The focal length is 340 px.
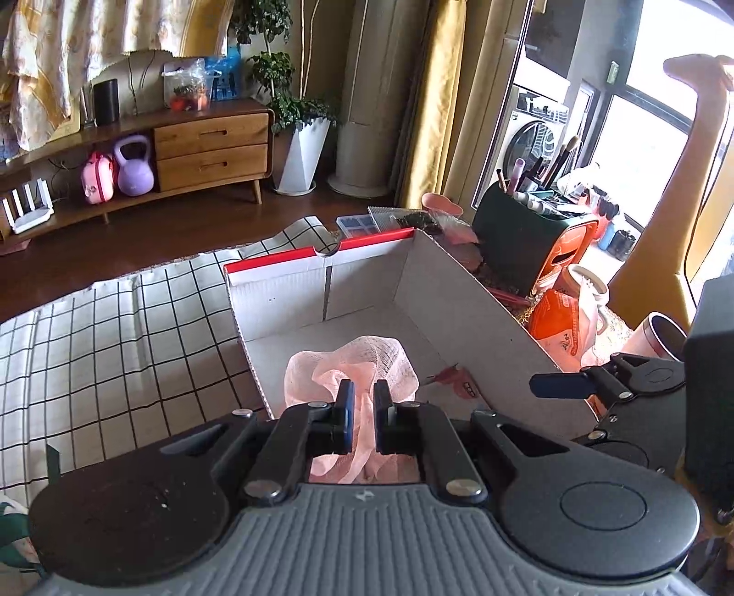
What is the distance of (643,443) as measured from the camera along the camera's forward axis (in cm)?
10.3

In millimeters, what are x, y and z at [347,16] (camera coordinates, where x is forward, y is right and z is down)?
(1179, -77, -1351)

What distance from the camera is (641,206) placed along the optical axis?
191.8 cm

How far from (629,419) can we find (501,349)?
6.69 inches

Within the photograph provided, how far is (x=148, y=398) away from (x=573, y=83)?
2518 mm

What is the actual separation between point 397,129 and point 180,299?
1.42 m

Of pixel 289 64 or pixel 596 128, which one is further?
pixel 596 128

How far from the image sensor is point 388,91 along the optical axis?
1.32 meters

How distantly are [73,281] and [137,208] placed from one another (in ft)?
1.78

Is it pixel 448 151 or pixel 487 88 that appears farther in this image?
pixel 448 151

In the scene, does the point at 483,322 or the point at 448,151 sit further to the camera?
the point at 448,151

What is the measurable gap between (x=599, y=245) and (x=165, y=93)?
278.9cm

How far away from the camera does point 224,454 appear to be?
69 millimetres

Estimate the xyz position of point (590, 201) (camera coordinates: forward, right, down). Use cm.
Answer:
(197.5, 161.1, -73.9)

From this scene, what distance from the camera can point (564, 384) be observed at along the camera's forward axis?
7.90 inches

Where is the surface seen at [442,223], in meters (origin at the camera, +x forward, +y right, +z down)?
(0.458, 0.108, -0.114)

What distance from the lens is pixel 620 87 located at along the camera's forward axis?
5.316 ft

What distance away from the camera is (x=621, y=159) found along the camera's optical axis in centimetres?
194.4

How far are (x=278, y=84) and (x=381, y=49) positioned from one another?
1.587 feet

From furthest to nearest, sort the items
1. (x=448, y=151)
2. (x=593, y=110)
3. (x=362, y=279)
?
1. (x=593, y=110)
2. (x=448, y=151)
3. (x=362, y=279)

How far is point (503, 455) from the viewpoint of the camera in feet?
0.22

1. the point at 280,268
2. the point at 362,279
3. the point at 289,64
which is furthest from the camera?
the point at 289,64

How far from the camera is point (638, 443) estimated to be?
105 millimetres
